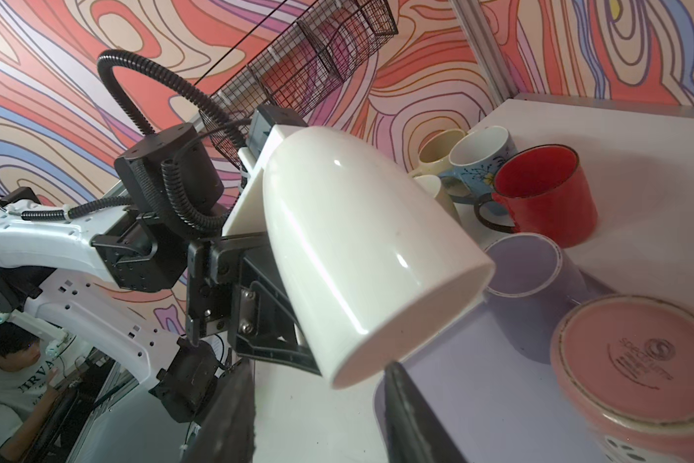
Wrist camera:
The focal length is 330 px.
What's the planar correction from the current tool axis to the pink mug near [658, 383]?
Go 0.186 m right and 0.077 m down.
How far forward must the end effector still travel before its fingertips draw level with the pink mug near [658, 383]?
0.050 m more.
